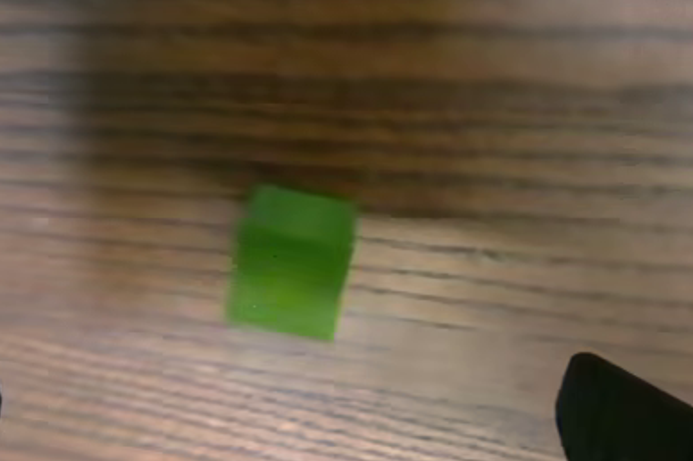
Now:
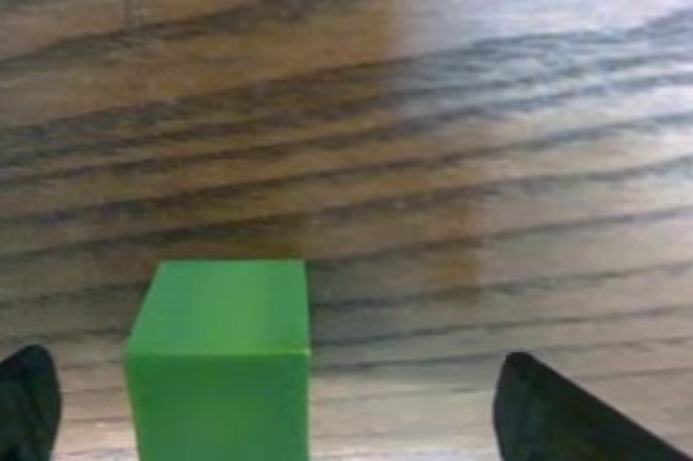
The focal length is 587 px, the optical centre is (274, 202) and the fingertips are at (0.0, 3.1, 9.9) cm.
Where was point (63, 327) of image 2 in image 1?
[178, 215]
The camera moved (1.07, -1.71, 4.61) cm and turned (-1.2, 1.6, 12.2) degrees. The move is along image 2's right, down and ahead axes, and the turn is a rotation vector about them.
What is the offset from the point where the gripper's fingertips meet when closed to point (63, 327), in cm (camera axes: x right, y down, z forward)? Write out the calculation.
Match in image 1: (178, 215)
Lens distortion: small
Corrected for the turn = (178, 215) rotated by (1.2, -1.6, -12.2) degrees = (165, 225)
Parallax in x = 165 - 63 = 102 px
Pixels from centre = 165 - 274 = -109 px
Depth = (focal length * move right - pixels from centre * move ahead) / parallax = (587 * 1.07 - (-109) * 4.61) / 102 = (628.09 - (-502.49)) / 102 = 1130.58 / 102 = 11.1 cm
Right of the camera = (x - centre x) * depth / focal length = (63 - 274) * 11.1 / 587 = -4.0 cm
Down from the camera = (y - centre y) * depth / focal length = (327 - 202) * 11.1 / 587 = 2.4 cm
From the fingertips = (right, down, depth) - fingertips = (-4.0, 2.4, 11.1) - (0.0, 3.1, 9.9) = (-4.0, -0.7, 1.2) cm
Would closing now pinch that exact spot? maybe
